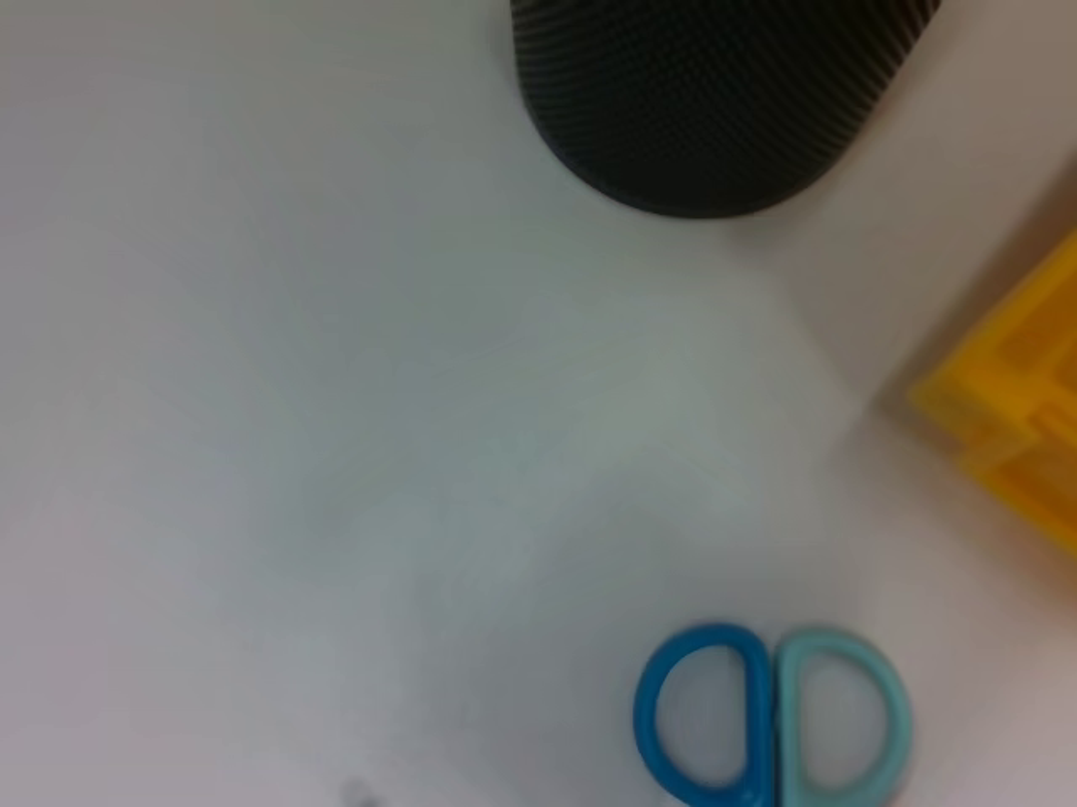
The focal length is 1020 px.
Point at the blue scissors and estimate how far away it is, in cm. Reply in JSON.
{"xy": [768, 782], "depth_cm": 18.9}
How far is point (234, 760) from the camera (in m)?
0.20
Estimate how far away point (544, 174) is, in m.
0.22
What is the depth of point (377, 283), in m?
0.21
